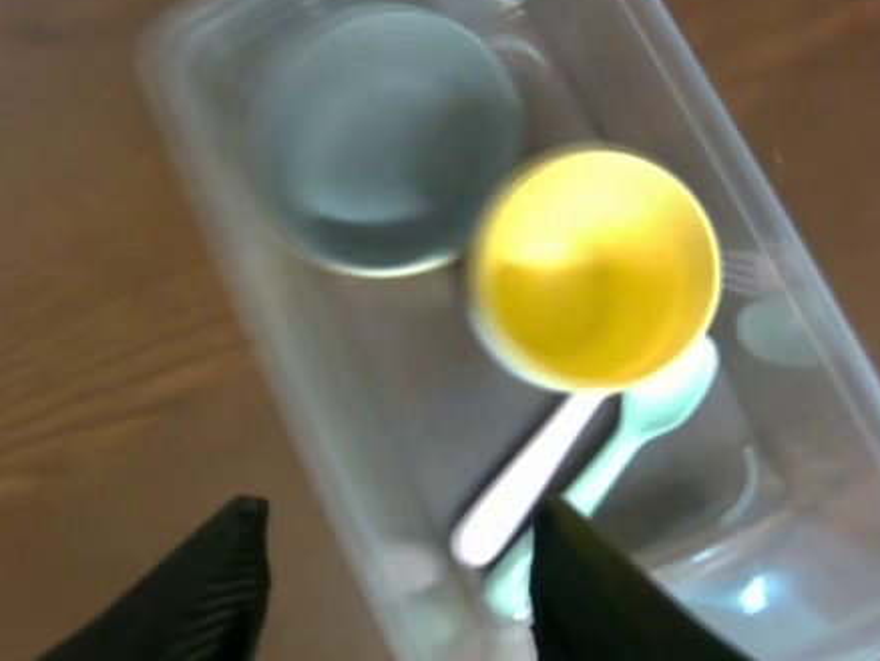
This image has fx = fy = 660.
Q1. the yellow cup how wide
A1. Approx. 8.4cm.

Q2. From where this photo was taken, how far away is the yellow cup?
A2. Approx. 25.7cm.

